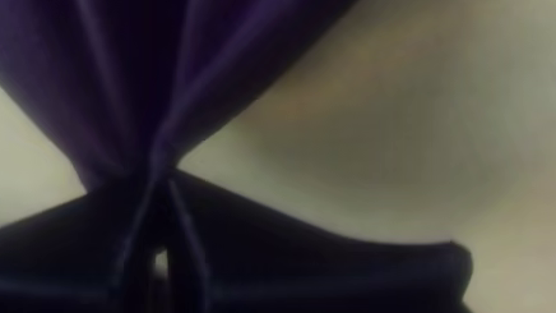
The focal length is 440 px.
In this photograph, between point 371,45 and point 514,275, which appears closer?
point 371,45

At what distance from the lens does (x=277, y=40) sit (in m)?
0.11

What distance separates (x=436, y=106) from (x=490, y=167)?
0.04 meters

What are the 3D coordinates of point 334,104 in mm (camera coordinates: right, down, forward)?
(17, -15, 131)

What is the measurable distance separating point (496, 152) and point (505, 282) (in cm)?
9.5

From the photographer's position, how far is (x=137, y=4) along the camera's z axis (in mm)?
102

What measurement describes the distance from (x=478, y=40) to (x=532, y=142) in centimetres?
4.9

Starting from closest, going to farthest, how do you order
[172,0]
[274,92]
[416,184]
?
[172,0]
[274,92]
[416,184]

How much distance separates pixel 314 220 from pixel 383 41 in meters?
0.08

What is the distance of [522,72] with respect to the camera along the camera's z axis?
4.68 inches

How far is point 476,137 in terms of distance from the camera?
5.35 inches

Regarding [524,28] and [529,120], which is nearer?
[524,28]

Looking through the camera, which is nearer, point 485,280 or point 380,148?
point 380,148

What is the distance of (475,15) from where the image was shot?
10.9cm

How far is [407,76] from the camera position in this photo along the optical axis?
0.403 feet

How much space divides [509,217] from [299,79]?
0.360 feet

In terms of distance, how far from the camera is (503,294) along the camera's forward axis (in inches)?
7.99

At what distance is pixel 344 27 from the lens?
0.11 metres

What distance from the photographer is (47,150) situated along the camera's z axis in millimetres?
157

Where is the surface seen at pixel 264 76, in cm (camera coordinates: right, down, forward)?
(-0.3, -2.1, 11.5)

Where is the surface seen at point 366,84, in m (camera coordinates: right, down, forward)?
(0.026, -0.020, 0.126)

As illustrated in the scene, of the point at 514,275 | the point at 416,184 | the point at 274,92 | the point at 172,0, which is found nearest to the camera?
the point at 172,0

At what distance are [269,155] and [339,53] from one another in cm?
4.4
